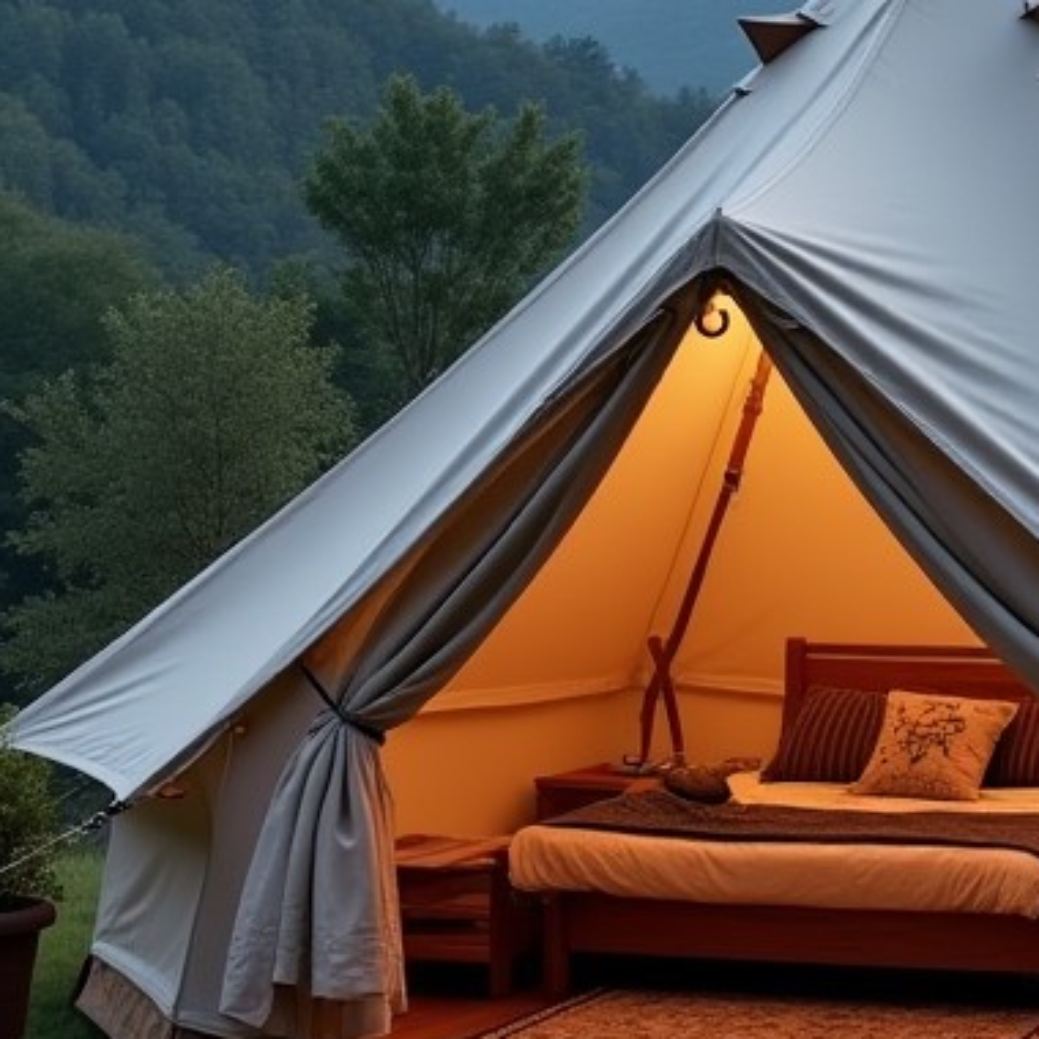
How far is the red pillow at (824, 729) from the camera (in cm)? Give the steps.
Endpoints: (766, 781), (884, 694)
Physical size ≈ 44.3 cm
Size in pixels = √((884 - 766)² + (781 - 694)²) = 147 px
Focal length ≈ 2960 px
Distance from the camera = focal length · physical size / size in pixels = 2960 · 44.3 / 147 = 892.0 cm
